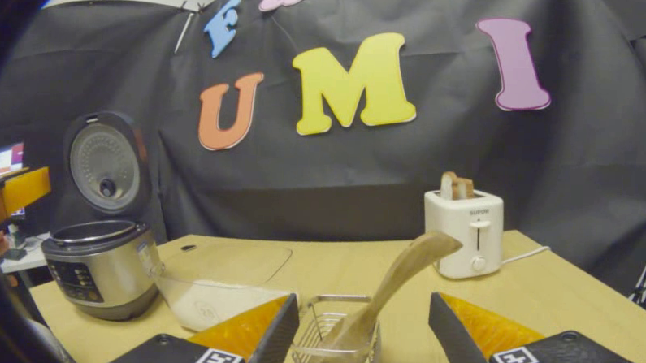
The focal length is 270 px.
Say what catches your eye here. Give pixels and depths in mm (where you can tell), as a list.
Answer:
- wire chopstick holder [339,349]
- white toaster [466,232]: 413 mm
- wooden spoon [394,283]
- table [573,316]
- rice cooker [100,269]

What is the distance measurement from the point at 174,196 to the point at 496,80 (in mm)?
1237

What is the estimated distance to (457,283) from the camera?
403mm

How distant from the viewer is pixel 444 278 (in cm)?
43.2

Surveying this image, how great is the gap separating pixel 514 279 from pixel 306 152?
63.8 cm

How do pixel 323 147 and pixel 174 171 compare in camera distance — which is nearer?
pixel 323 147

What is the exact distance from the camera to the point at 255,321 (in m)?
0.107

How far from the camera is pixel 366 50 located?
680mm

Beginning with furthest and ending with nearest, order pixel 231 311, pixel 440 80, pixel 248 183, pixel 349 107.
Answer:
pixel 248 183
pixel 349 107
pixel 440 80
pixel 231 311

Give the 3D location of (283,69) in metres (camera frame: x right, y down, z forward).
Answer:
(-0.142, -0.427, 0.822)

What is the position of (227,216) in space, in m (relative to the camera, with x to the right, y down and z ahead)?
(-0.348, 0.135, 0.914)

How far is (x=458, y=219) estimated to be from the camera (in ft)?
1.365

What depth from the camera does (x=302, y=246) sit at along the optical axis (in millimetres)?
750

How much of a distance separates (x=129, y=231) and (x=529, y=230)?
0.903 meters

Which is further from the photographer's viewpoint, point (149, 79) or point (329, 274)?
point (149, 79)

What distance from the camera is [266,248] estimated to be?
0.759m

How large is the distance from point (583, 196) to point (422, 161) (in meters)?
0.492

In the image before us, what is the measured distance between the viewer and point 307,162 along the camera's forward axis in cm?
76.8
